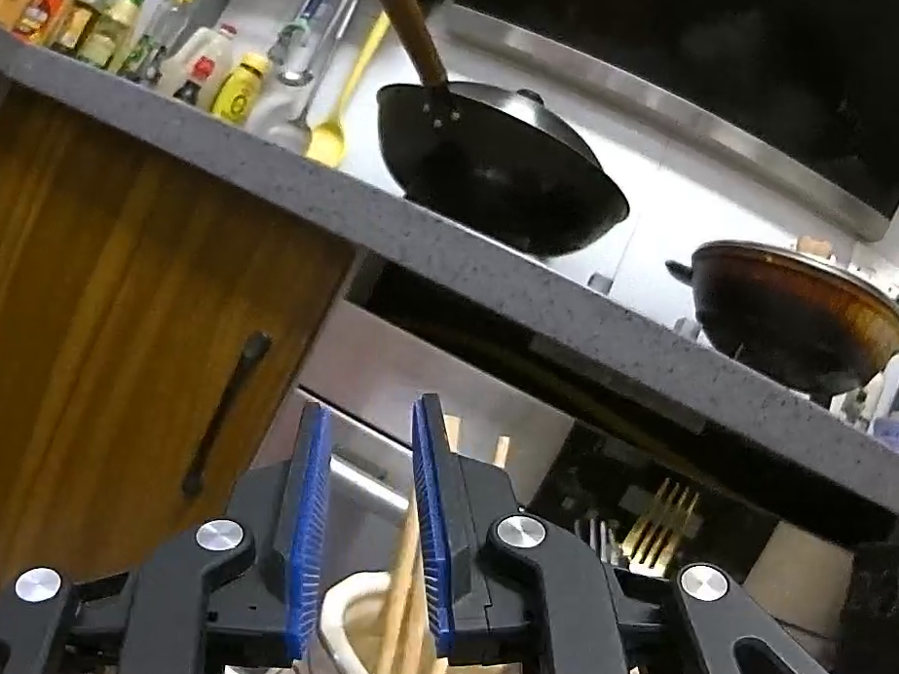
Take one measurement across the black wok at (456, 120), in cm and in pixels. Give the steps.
Physical span ≈ 16.9 cm
Edge pixels: (394, 182), (492, 86)
Span in the image = sqrt((492 - 394)^2 + (182 - 86)^2) = 137 px
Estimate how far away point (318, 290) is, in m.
0.46
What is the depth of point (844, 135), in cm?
76.7
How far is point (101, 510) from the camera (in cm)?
48.2
